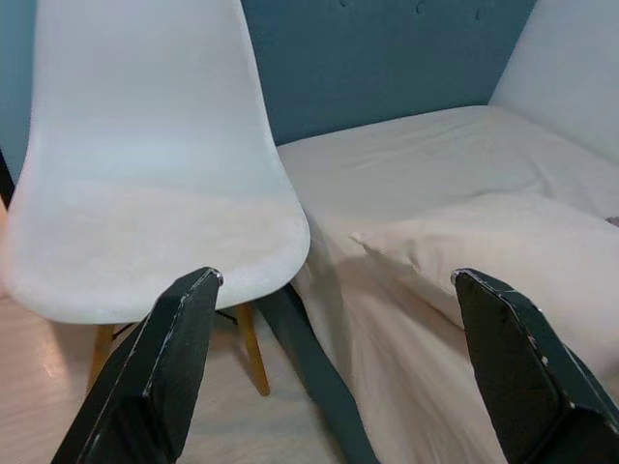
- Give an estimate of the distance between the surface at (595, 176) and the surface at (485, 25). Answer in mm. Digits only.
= 472
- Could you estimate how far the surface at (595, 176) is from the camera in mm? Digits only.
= 859
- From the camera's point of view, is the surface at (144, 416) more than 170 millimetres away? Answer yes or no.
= no
